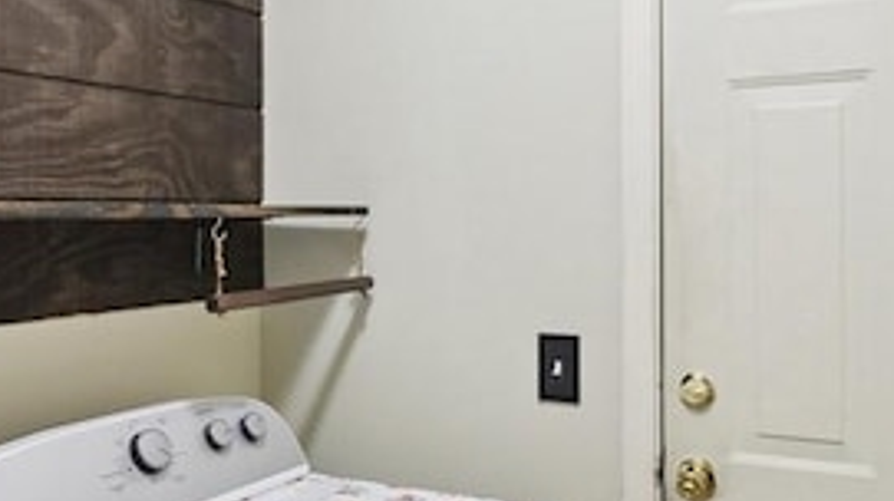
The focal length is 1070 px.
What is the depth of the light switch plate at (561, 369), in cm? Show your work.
Edge pixels: (558, 333), (558, 404)
Physical size: about 13.0 cm
Apparent size = 404 - 333 = 71 px
Distance from the camera = focal length * physical size / apparent size = 1070 * 13.0 / 71 = 195.9 cm
